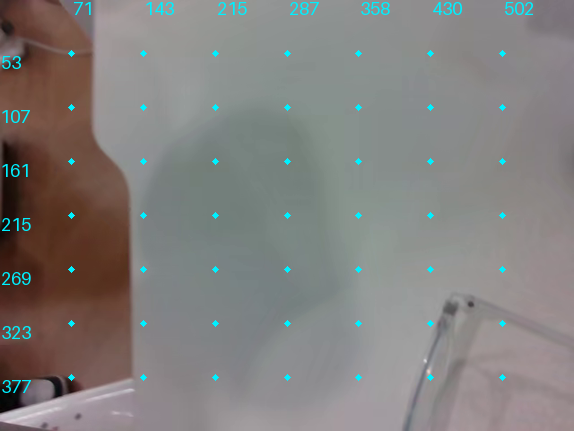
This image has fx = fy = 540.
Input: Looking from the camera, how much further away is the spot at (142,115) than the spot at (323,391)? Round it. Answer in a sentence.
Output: Measured from the camera, the spot at (142,115) sits behind the spot at (323,391) by 4 inches.
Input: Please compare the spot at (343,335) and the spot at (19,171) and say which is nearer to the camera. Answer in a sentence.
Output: Looking at the spot at (343,335) and the spot at (19,171), the camera sits closer to the spot at (343,335).
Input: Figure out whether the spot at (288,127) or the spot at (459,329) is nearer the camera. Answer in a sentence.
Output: From the camera's viewpoint, the closer of the spot at (459,329) and the spot at (288,127) is the spot at (459,329).
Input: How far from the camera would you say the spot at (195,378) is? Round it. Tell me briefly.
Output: The scene depth at the spot at (195,378) is 11 inches.
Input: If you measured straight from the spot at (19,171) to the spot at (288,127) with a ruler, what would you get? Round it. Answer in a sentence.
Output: The distance from the spot at (19,171) to the spot at (288,127) is 51 inches.
